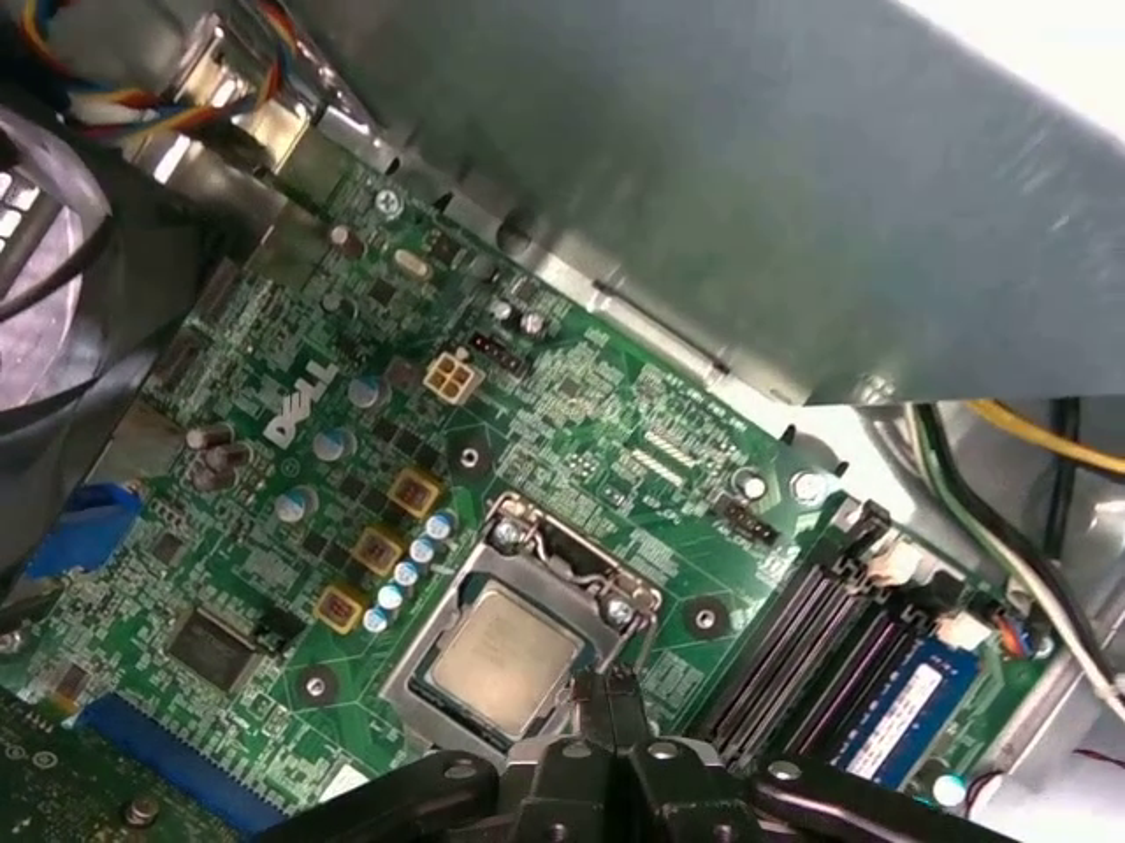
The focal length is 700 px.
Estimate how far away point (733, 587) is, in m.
0.184
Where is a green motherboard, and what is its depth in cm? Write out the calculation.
Position in the image: (545, 404)
Endpoints: (269, 803), (588, 312)
Apparent span = √((588 − 269)² + (803 − 312)²) = 586 px
Physical span ≈ 16.0 cm
Depth = focal length × physical span ÷ apparent span = 700 × 16.0 ÷ 586 = 19.1 cm
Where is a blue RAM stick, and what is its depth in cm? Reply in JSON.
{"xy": [920, 698], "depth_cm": 16.1}
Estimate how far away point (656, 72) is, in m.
0.067
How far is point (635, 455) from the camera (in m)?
0.184
